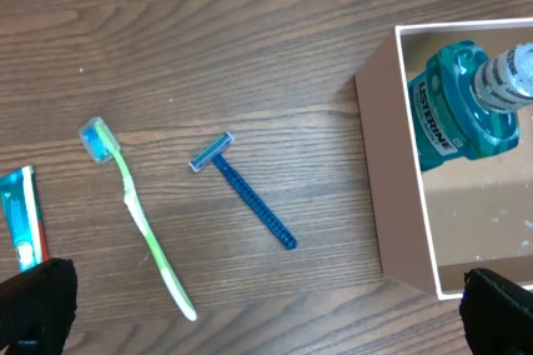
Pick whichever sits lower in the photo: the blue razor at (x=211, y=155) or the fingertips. the fingertips
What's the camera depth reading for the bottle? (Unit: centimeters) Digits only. 24
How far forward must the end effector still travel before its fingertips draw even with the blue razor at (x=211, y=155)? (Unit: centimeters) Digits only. 23
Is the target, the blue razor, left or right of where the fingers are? left
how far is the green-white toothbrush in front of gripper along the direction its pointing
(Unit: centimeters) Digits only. 24
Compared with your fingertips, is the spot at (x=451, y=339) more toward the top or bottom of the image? bottom
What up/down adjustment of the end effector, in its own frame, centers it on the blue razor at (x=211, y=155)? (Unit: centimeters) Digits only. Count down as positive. 9
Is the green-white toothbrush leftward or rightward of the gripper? left
